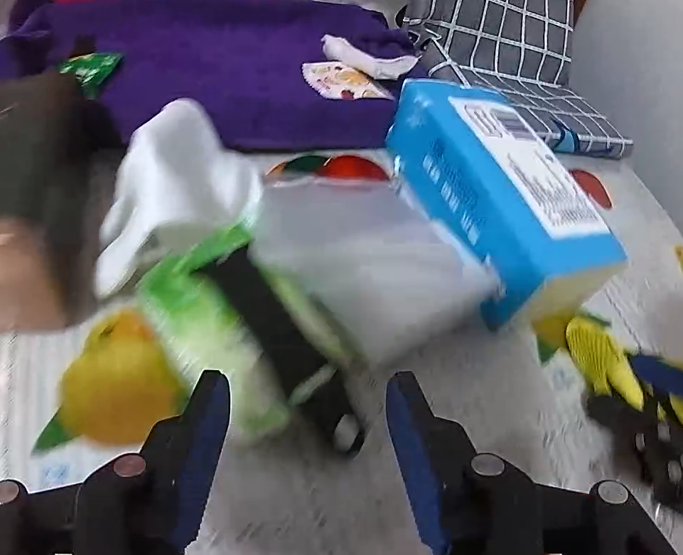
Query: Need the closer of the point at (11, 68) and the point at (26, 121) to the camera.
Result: The point at (26, 121).
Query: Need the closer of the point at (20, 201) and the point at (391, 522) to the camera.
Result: The point at (20, 201).
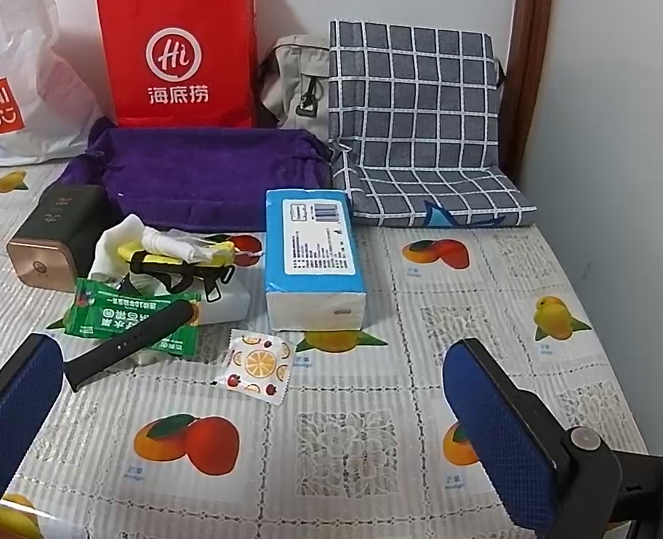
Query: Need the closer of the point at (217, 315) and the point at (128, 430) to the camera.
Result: The point at (128, 430).
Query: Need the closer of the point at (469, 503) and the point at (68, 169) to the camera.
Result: The point at (469, 503).
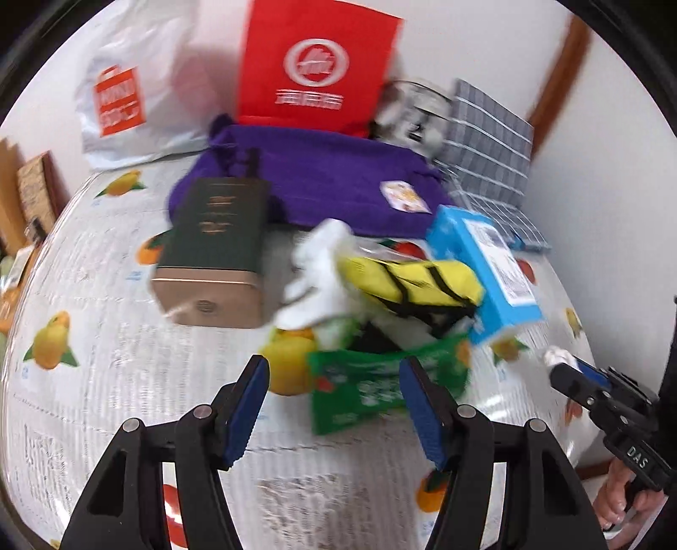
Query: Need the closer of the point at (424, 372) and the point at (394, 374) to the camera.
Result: The point at (424, 372).
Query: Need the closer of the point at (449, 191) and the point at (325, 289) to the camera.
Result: The point at (325, 289).
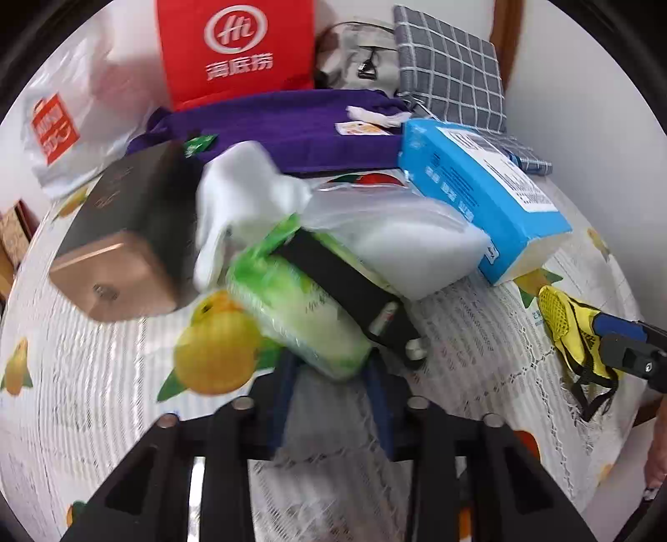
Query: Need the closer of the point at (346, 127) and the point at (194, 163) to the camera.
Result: The point at (194, 163).
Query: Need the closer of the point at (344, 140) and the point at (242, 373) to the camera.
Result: The point at (242, 373).
